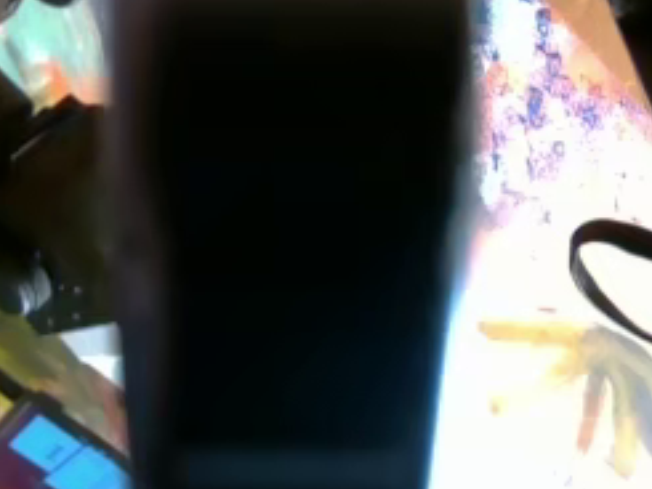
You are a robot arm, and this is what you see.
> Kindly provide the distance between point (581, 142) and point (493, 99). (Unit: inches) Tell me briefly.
Point (581, 142) and point (493, 99) are 3.8 in apart.
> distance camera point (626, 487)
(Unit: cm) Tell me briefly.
The camera sees point (626, 487) at a depth of 113.3 cm.
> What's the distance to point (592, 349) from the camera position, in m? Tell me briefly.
The range from the camera to point (592, 349) is 1.027 m.
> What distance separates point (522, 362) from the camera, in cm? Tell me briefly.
From the lens, point (522, 362) is about 108.9 cm away.
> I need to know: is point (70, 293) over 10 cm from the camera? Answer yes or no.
Yes.
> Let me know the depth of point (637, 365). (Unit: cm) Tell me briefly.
From the lens, point (637, 365) is about 100.9 cm away.
